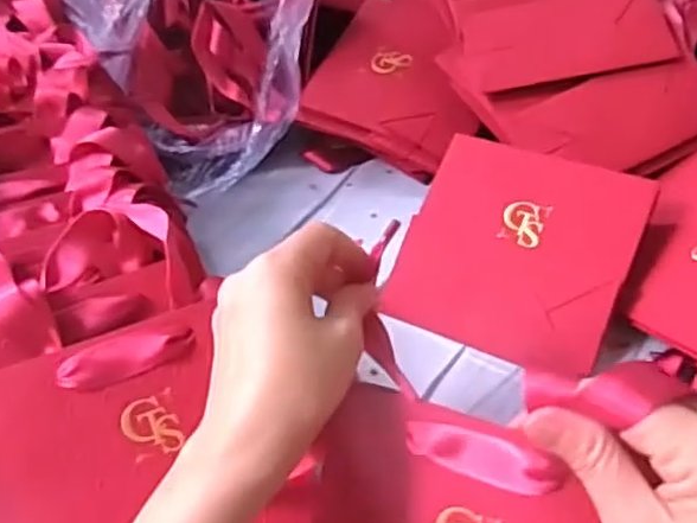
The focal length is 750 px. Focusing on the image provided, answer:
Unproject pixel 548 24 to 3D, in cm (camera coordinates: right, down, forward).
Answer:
(14.7, -17.5, 55.8)

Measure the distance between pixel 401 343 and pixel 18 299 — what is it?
0.740 ft

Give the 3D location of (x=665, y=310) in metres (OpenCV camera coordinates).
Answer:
(0.186, 0.028, 0.446)

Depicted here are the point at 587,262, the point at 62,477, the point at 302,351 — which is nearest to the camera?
the point at 302,351

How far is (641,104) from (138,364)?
386 mm

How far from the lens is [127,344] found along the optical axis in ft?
1.228

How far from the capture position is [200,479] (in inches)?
11.03

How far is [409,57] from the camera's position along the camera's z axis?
61.8 cm

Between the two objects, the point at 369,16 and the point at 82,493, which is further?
the point at 369,16

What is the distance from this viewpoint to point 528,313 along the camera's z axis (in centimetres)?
46.5

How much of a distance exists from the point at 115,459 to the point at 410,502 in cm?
15.1

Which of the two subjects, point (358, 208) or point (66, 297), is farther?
point (358, 208)

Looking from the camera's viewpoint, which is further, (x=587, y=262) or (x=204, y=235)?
(x=204, y=235)

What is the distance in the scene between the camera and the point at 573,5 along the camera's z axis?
1.838ft

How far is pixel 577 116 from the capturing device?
0.535 meters

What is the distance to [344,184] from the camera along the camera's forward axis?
0.609 metres

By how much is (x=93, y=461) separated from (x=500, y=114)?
358 mm

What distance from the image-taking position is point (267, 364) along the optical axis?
299 millimetres

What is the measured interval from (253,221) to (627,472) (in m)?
0.366

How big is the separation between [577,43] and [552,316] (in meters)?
0.216

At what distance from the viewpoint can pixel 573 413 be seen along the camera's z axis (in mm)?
272

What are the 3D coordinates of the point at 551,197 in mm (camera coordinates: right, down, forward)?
(132, -42, 494)

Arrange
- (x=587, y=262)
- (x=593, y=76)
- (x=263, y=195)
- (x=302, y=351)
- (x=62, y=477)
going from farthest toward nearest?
(x=263, y=195), (x=593, y=76), (x=587, y=262), (x=62, y=477), (x=302, y=351)
